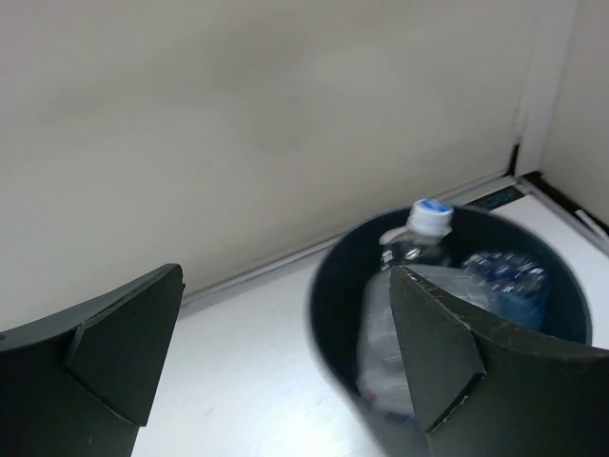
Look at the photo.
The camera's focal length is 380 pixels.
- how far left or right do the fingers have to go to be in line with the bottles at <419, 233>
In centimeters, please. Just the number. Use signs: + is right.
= 10.5
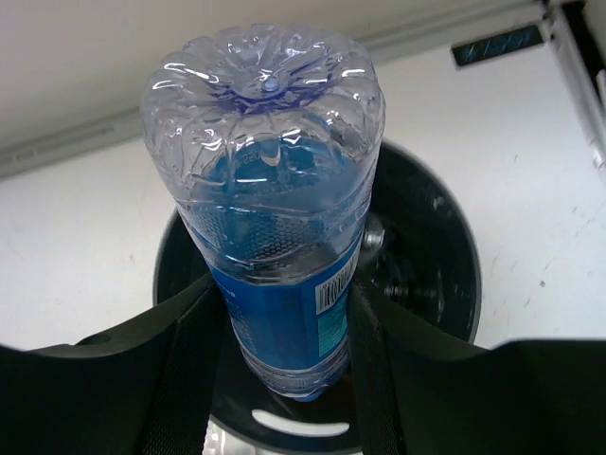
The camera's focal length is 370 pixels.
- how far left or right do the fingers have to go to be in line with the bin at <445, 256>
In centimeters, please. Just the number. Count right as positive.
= 9.1
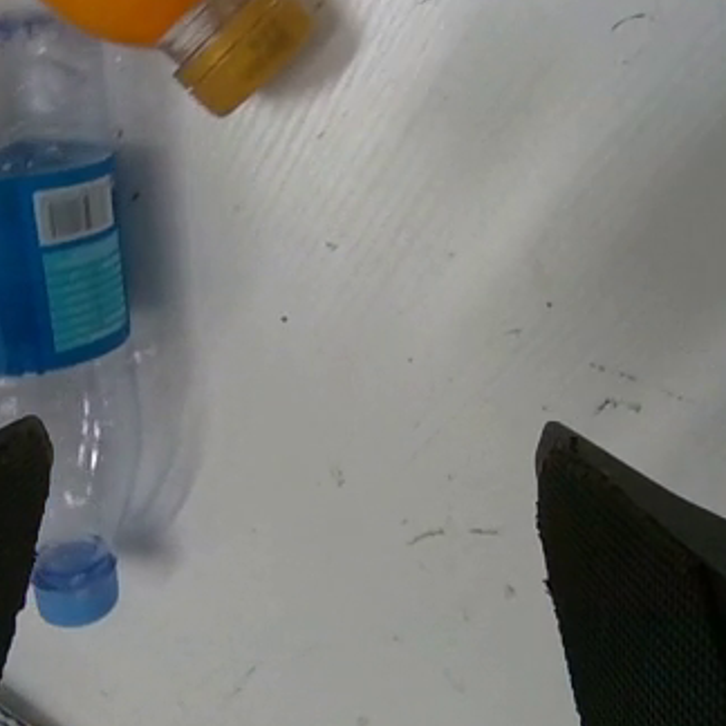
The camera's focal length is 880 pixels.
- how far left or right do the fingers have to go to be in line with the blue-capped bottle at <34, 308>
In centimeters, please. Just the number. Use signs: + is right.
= -8.5
